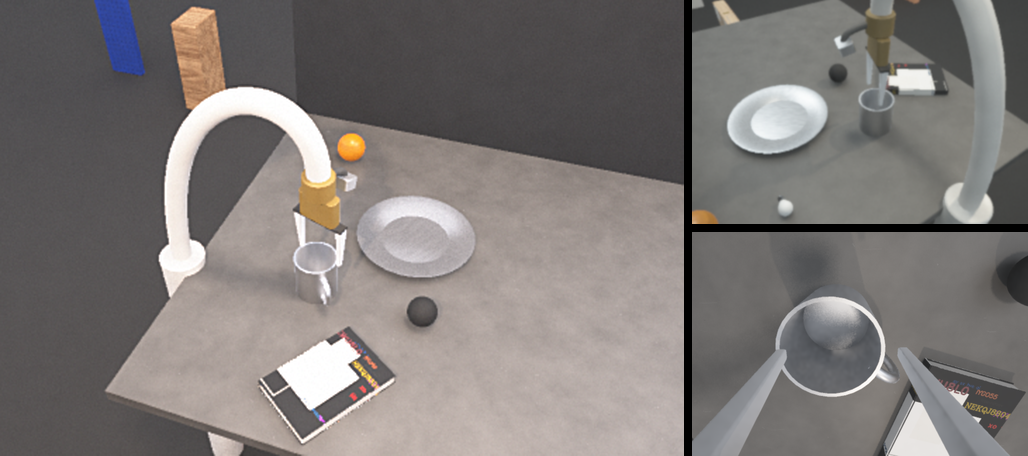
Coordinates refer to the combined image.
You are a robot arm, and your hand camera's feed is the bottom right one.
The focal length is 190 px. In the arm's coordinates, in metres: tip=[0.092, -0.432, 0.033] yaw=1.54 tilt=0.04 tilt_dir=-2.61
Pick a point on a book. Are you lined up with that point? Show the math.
Book: pixel (968, 391)
Where the gripper would land: (844, 317)
Error right in the picture ≈ 0.156 m
Error up in the picture ≈ -0.093 m
Picture right, in the arm's axes = (cos(yaw), sin(yaw)) = (cos(1.54), sin(1.54)) = (0.031, 1.000)
Picture up, in the arm's axes = (-sin(yaw), cos(yaw)) = (-1.000, 0.031)
Move = error right × picture right + error up × picture up = 0.156 × (0.031, 1.000) + (-0.093) × (-1.000, 0.031) = (0.098, 0.153) m
New position = tip + move = (0.092, -0.432) + (0.098, 0.153) = (0.190, -0.279) m
Length of the move = √(0.098² + 0.153²) = 0.182 m
Lined up (within 0.02 m)? 0.182 ≥ 0.02, so no
